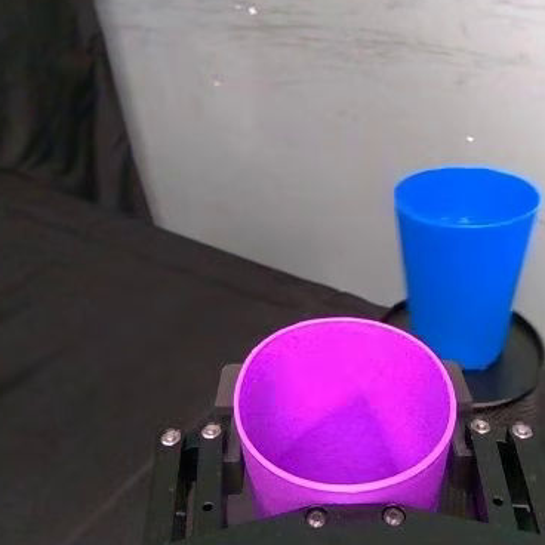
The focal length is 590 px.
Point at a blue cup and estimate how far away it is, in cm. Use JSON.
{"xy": [465, 259], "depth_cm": 23.9}
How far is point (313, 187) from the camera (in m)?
0.875
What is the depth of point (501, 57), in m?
0.638
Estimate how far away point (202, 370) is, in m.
0.423
